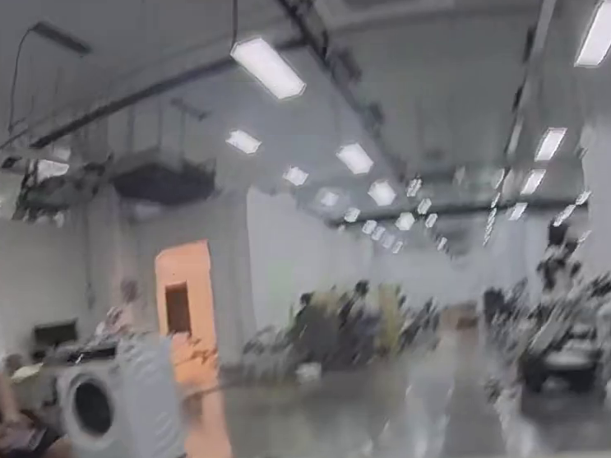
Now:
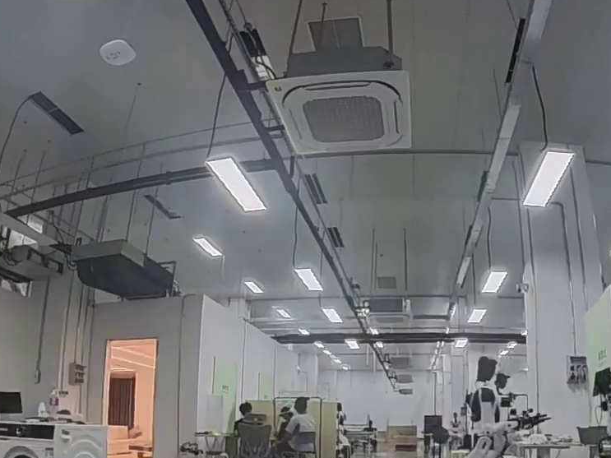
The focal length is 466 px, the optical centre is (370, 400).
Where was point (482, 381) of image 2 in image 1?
[552, 249]
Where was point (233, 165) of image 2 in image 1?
[262, 48]
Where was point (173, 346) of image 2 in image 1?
[224, 246]
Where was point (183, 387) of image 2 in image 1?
[239, 286]
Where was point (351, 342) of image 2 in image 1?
[404, 220]
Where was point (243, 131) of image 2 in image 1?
[267, 13]
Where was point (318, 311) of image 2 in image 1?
[367, 192]
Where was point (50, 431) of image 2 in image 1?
[112, 351]
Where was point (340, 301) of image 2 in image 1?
[388, 179]
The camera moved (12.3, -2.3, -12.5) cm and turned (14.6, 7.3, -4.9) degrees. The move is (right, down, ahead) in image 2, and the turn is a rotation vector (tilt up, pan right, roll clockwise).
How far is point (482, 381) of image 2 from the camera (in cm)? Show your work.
Same point in image 1: (552, 249)
Lens distortion: too large to triangulate
Estimated depth ~ 456.9 cm
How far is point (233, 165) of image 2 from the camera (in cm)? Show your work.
Same point in image 1: (262, 48)
Lens distortion: too large to triangulate
Estimated depth ~ 416.7 cm
